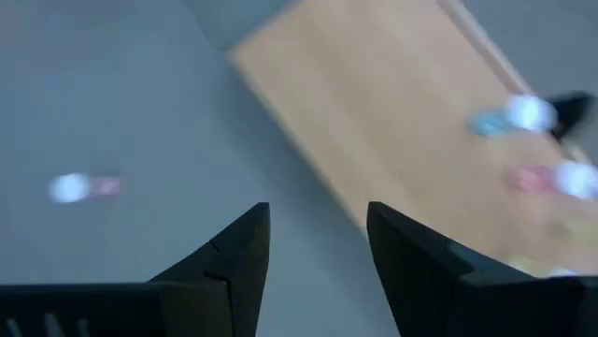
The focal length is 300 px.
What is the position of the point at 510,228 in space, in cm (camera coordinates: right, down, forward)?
(20.3, 5.9, 28.5)

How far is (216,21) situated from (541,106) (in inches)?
12.79

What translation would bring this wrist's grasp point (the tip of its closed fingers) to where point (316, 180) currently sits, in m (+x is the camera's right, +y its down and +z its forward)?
(0.011, -0.003, 0.227)

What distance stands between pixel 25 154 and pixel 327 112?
1.160 ft

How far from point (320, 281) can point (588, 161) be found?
0.998ft

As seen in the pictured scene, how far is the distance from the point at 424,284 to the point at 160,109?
13.60 inches

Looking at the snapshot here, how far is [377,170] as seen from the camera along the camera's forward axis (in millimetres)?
291

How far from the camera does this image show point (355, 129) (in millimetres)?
293

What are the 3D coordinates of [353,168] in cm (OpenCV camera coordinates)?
(5.5, 0.2, 29.2)

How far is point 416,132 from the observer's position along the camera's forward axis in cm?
29.1

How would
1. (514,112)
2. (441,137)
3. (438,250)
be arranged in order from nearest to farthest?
(438,250), (514,112), (441,137)

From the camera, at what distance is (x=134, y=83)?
0.347m

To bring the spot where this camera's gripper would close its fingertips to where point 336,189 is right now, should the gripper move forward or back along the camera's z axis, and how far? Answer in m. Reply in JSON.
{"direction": "forward", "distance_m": 0.184}

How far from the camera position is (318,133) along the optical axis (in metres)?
0.295

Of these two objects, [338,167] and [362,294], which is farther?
[362,294]

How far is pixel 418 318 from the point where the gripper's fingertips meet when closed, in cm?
4.5

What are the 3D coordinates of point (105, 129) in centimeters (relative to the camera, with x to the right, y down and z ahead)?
(-22.2, -4.2, 34.7)

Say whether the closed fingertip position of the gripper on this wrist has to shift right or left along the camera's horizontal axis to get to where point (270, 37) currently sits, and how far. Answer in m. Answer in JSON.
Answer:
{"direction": "left", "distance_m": 0.037}

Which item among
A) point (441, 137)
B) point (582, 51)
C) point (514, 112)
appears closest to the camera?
point (514, 112)

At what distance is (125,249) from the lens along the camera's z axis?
0.342m

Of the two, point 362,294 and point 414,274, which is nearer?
point 414,274

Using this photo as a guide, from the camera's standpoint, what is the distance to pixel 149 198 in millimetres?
343

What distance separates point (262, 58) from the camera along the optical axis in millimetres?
299

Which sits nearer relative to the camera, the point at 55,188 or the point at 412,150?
the point at 412,150

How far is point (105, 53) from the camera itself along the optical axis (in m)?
0.350

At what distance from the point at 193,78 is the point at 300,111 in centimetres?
13.9

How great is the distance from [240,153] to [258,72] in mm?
92
